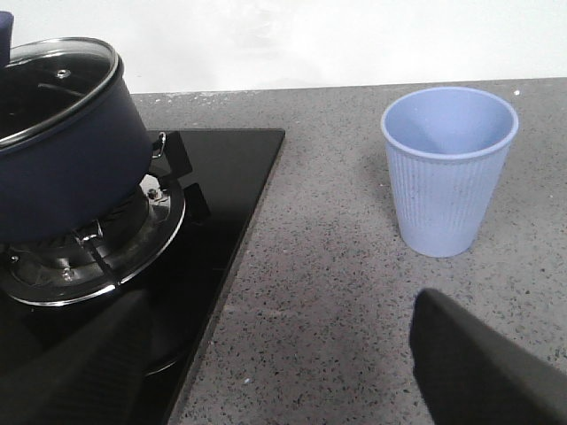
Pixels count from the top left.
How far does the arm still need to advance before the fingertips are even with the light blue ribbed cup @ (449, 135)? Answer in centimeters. 21.4 cm along the approach axis.
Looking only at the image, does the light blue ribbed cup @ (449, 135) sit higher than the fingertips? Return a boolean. True.
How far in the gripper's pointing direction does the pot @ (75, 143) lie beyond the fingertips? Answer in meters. 0.191 m from the fingertips.
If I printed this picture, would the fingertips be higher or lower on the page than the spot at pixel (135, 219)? In the picture, the fingertips appear lower than the spot at pixel (135, 219).
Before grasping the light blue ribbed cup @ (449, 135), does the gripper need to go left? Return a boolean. False
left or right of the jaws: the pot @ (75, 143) Going by the photo, left.
